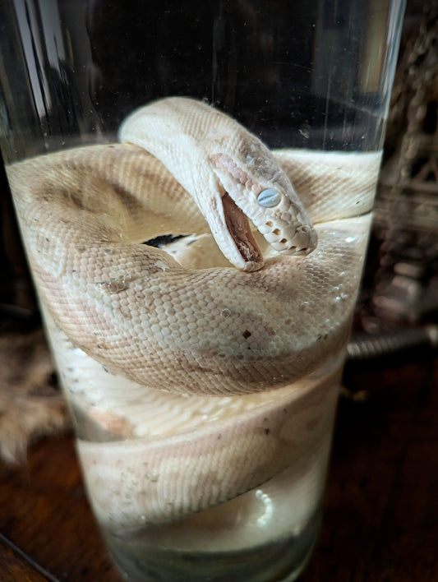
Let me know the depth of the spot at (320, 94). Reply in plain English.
From where the picture was taken, the spot at (320, 94) is about 35.3 cm away.
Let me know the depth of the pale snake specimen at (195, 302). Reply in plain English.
From where the picture was taken, the pale snake specimen at (195, 302) is about 32.0 cm away.
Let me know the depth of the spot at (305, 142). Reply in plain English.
From where the picture was taken, the spot at (305, 142) is about 36.1 cm away.
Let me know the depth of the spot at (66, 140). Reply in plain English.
From where the picture was taken, the spot at (66, 140) is about 35.8 cm away.
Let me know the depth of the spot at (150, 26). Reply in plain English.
From where the picture was taken, the spot at (150, 26) is about 34.0 cm away.
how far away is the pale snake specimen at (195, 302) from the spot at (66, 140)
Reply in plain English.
A string stretched from the spot at (66, 140) to the pale snake specimen at (195, 302) would measure 9.9 cm.
